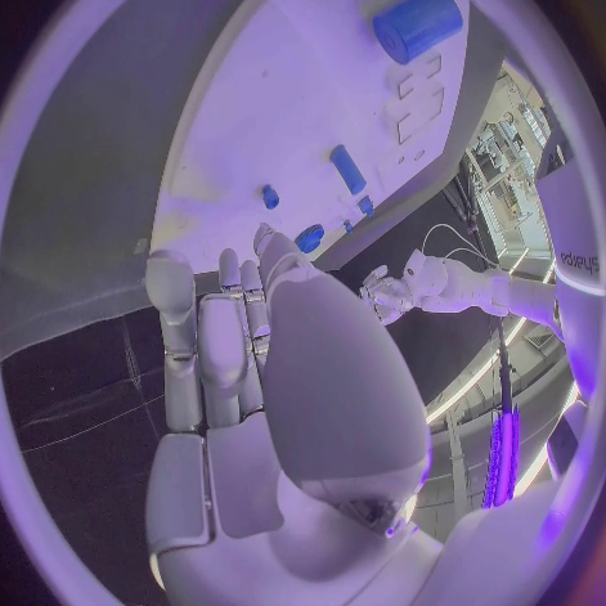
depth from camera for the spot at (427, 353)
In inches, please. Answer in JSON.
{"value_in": 36.8}

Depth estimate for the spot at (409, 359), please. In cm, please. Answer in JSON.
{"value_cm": 98.3}

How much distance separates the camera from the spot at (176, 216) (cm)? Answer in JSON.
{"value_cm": 12.0}

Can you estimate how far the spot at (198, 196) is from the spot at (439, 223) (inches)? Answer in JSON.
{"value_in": 33.8}

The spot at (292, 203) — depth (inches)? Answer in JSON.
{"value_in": 7.8}

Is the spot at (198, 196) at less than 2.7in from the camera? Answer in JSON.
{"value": false}

